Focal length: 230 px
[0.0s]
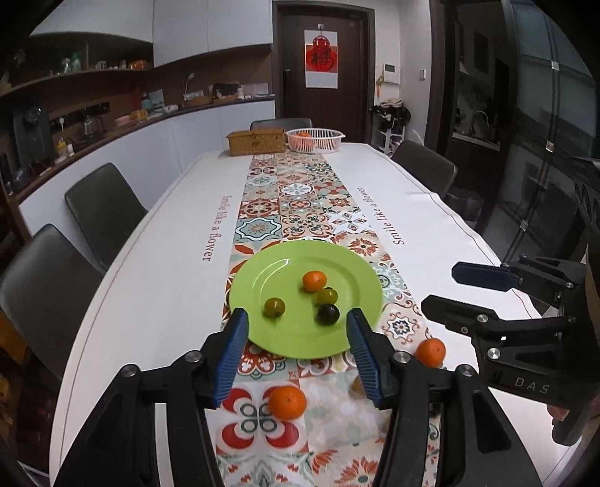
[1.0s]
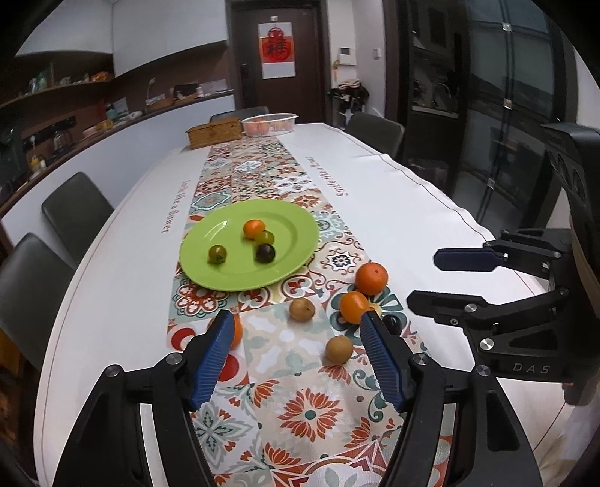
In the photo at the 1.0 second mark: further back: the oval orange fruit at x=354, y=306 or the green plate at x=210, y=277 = the green plate
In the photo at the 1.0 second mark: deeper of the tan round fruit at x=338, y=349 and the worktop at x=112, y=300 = the worktop
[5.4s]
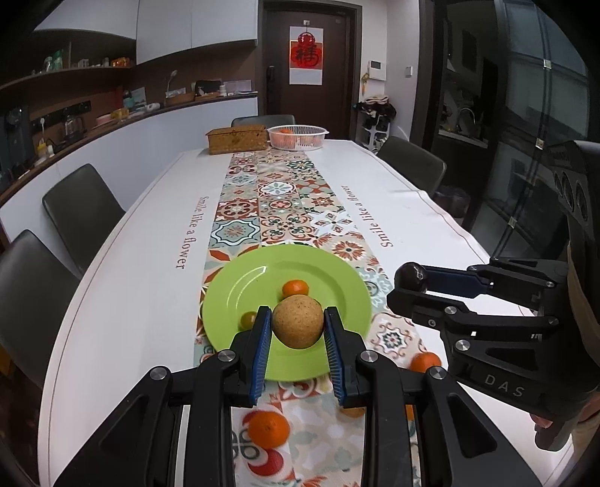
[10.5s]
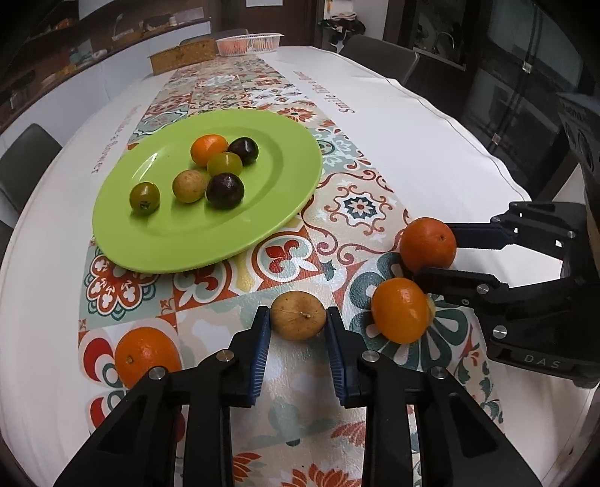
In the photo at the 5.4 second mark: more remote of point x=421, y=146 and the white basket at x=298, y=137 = point x=421, y=146
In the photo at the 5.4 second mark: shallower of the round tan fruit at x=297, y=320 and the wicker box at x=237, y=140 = the round tan fruit
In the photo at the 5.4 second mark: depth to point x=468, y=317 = 0.088 m
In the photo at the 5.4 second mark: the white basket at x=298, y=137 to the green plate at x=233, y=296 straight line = 0.762 m
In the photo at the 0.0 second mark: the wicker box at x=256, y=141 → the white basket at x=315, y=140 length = 0.259 m
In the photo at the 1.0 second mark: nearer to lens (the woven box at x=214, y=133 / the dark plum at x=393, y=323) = the dark plum
